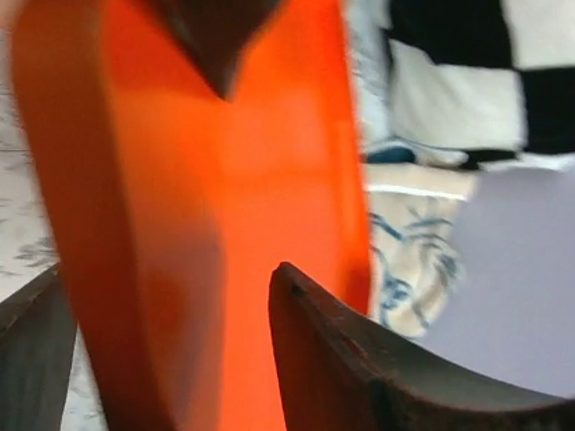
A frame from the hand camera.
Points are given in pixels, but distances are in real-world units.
A straight line from the point at (441, 7) to the point at (350, 316) would be 0.492 m long.
Along the camera's viewing axis, the point at (308, 295) is 0.121 m out.
From the lens, the point at (350, 316) is about 0.112 m away.
Looking through the camera, the point at (333, 405) is about 0.095 m away.
From where the picture was taken, the point at (491, 340) is about 0.684 m away.
